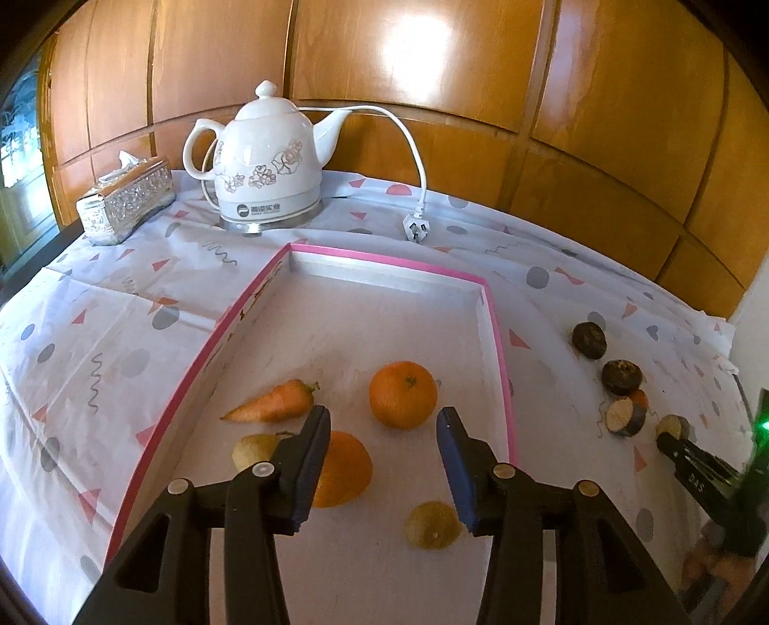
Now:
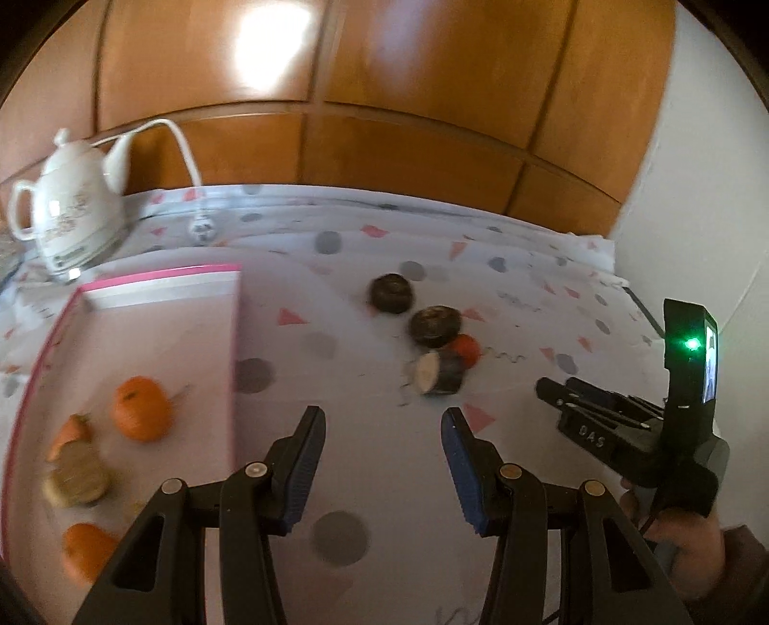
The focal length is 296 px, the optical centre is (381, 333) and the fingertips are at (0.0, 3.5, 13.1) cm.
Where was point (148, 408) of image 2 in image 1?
[423, 398]
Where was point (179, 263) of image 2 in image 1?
[406, 255]
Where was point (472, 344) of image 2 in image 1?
[644, 399]
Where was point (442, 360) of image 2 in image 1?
[634, 408]
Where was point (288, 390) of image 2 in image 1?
[524, 406]
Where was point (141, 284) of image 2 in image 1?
[366, 264]
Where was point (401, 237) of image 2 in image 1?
[592, 289]
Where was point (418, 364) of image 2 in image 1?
[610, 407]
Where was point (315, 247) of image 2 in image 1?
[525, 278]
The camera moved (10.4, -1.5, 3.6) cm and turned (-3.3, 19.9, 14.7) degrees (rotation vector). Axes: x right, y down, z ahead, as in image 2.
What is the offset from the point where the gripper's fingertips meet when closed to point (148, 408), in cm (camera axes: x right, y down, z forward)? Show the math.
In image 1: (423, 398)
Lens distortion: too large to triangulate
Depth ≈ 12.2 cm
Right of the camera ≈ -12.9 cm
Down from the camera ≈ 4.1 cm
From the fingertips = (right, down, depth) - fingertips = (-12.9, 4.1, 12.2) - (0.0, 3.5, 13.1) = (-12.9, 0.6, -0.9) cm
Between the fingers? no
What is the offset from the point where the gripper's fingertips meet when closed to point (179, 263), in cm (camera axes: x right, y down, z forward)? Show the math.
In image 1: (406, 255)
Lens distortion: too large to triangulate
Depth ≈ 23.9 cm
Right of the camera ≈ -20.3 cm
Down from the camera ≈ -7.1 cm
From the fingertips = (right, down, depth) - fingertips = (-20.3, -7.1, 23.9) - (0.0, 3.5, 13.1) = (-20.3, -10.6, 10.8) cm
Between the fingers? no
